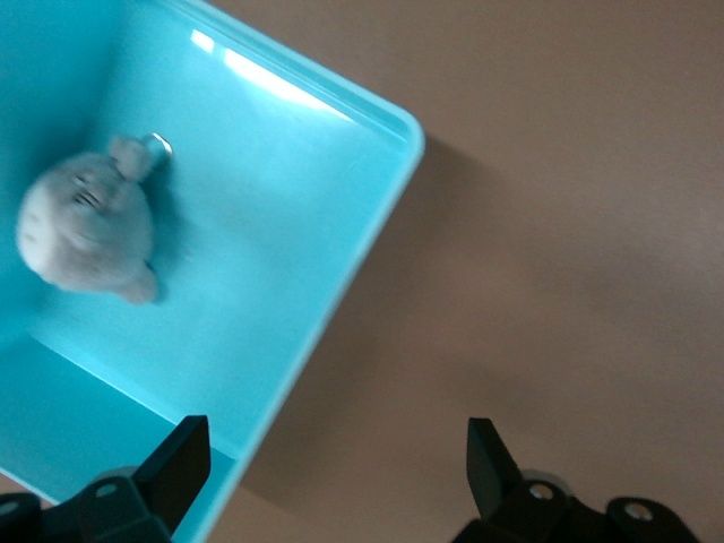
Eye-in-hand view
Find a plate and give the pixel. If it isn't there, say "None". None
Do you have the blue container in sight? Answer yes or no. yes
